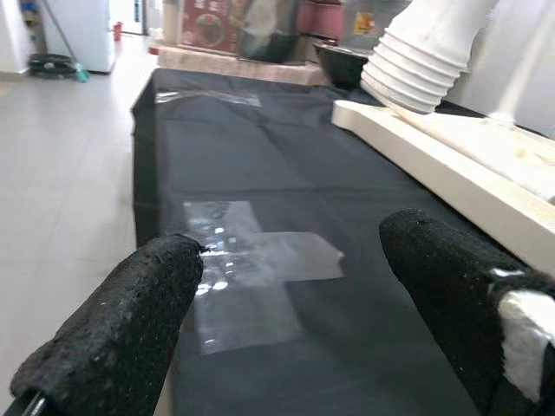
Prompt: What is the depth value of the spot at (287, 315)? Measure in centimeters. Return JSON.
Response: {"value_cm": 21.7}

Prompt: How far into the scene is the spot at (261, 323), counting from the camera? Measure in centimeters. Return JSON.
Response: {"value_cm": 20.7}

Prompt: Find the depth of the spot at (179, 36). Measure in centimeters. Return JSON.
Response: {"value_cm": 108.7}

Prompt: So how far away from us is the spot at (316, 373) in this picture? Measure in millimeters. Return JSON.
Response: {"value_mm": 186}

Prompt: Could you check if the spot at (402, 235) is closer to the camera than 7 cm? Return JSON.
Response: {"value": false}

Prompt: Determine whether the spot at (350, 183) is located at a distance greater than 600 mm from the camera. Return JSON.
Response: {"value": false}

